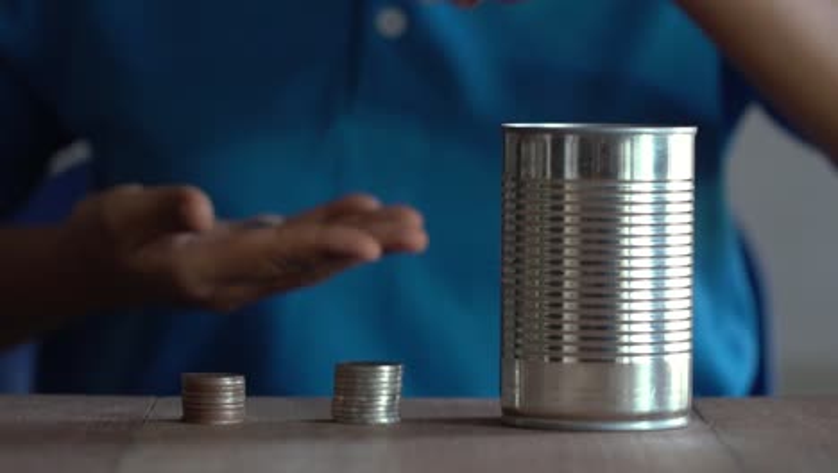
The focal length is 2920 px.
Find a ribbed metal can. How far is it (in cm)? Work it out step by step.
Location: (598, 275)
Opposite edges: (595, 429), (598, 128)
Span in pixels = sqrt((598 - 595)^2 + (429 - 128)^2) = 301 px
Real span: about 11.5 cm
Depth = focal length * real span / span in pixels = 2920 * 11.5 / 301 = 111.6 cm
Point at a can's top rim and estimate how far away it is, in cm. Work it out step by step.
Location: (600, 128)
Opposite edges: (502, 126), (697, 129)
Span in pixels = sqrt((697 - 502)^2 + (129 - 126)^2) = 195 px
Real span: about 7.4 cm
Depth = focal length * real span / span in pixels = 2920 * 7.4 / 195 = 110.8 cm
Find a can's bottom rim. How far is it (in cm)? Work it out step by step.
Location: (597, 423)
Opposite edges: (502, 421), (688, 423)
Span in pixels = sqrt((688 - 502)^2 + (423 - 421)^2) = 186 px
Real span: about 7.2 cm
Depth = focal length * real span / span in pixels = 2920 * 7.2 / 186 = 113.0 cm
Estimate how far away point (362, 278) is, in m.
1.62
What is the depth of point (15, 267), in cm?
162.4
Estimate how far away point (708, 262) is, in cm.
163.7
